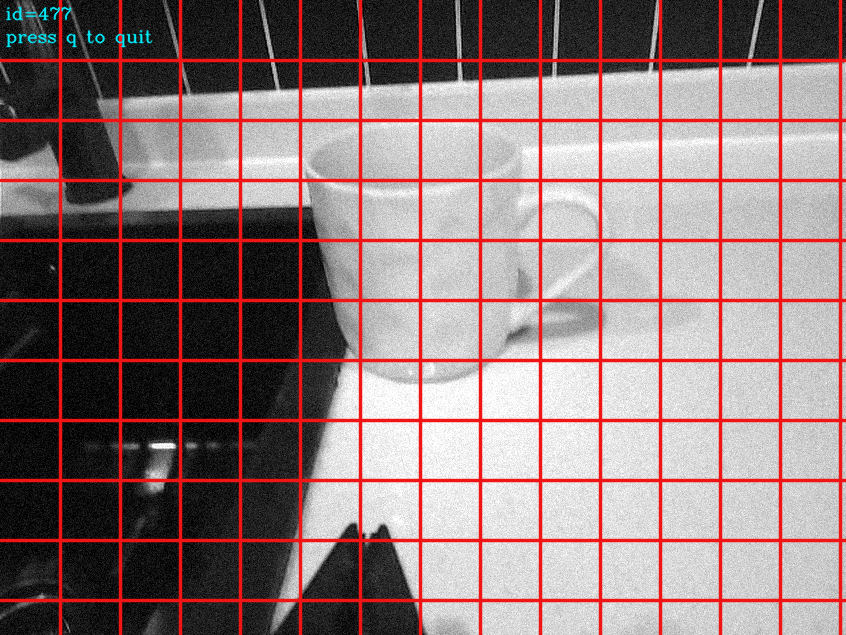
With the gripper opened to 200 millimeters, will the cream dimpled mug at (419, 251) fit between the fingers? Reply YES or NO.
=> YES.
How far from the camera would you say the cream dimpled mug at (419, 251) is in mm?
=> The camera is 226 millimeters from the cream dimpled mug at (419, 251).
